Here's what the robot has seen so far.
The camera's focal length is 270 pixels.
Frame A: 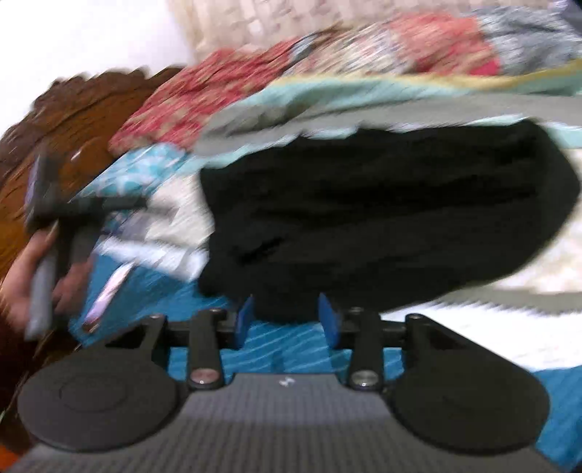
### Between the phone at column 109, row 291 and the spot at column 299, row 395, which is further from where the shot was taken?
the phone at column 109, row 291

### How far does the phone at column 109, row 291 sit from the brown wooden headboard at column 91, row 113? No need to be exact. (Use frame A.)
approximately 0.86 m

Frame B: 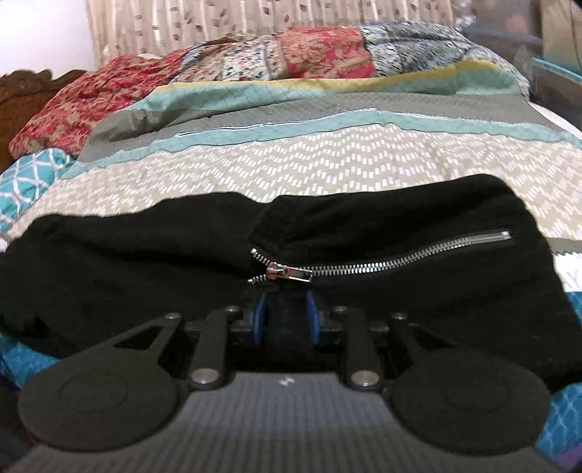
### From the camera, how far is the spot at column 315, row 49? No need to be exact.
approximately 0.57 m

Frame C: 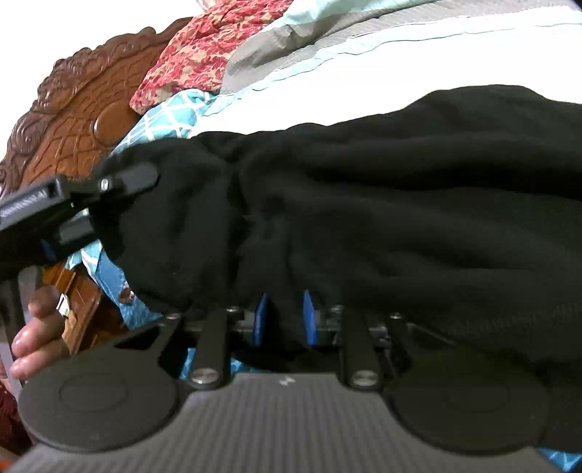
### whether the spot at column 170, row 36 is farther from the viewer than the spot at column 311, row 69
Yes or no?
yes

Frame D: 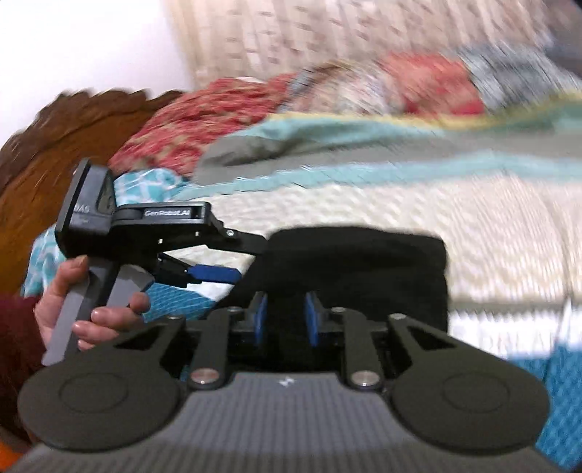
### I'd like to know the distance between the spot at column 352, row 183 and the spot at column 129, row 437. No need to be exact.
approximately 0.56 m

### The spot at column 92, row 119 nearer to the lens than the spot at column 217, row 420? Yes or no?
no

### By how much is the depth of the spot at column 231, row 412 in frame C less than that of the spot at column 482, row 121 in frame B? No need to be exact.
0.33 m

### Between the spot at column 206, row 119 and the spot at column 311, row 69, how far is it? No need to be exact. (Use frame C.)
approximately 0.37 m

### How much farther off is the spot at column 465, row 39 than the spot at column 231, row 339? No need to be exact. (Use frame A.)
approximately 0.33 m

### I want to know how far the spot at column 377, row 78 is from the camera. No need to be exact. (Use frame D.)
approximately 0.72 m

